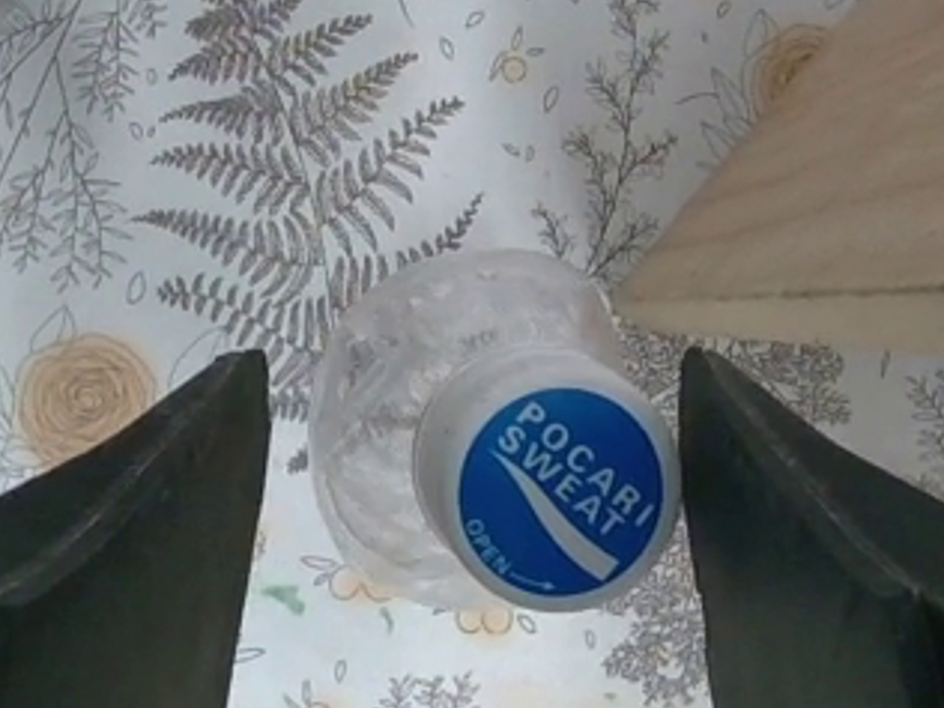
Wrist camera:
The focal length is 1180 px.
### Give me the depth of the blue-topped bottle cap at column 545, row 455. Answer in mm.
Its depth is about 137 mm.

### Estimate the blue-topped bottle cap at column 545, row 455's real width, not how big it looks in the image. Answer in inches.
1.1 in wide.

